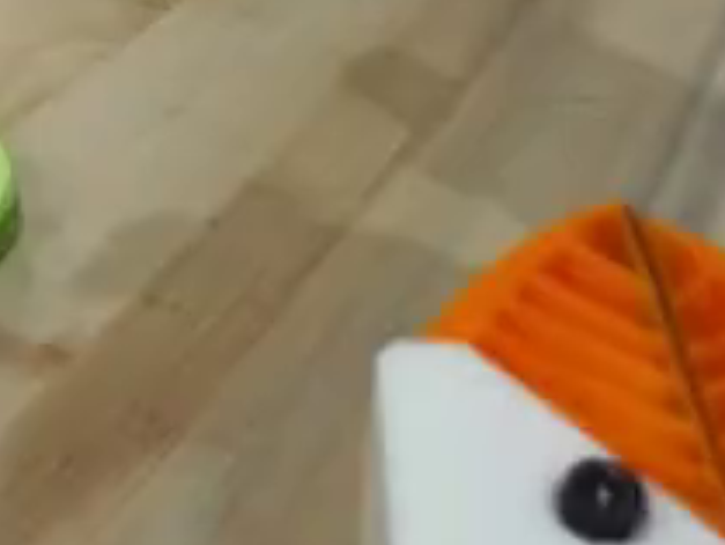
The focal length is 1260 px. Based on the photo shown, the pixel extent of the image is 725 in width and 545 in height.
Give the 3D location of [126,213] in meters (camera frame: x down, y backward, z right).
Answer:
(-0.021, -0.449, -0.085)

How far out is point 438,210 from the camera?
468 mm

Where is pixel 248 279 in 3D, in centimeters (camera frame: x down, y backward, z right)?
(0.2, -42.8, -3.9)

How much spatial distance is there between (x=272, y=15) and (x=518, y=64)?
112 mm

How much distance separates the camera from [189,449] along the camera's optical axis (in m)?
0.37

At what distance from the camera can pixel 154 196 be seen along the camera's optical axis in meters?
0.46

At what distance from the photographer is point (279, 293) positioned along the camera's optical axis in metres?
0.42

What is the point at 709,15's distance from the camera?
60.1 centimetres

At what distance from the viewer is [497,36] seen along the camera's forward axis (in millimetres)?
568

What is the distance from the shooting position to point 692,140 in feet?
1.70

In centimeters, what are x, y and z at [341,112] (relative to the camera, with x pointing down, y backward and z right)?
(-6.5, -51.0, -0.9)

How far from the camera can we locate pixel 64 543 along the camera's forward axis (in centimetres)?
34.2

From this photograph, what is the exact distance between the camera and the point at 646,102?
1.767 ft

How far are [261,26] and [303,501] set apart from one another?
0.26m
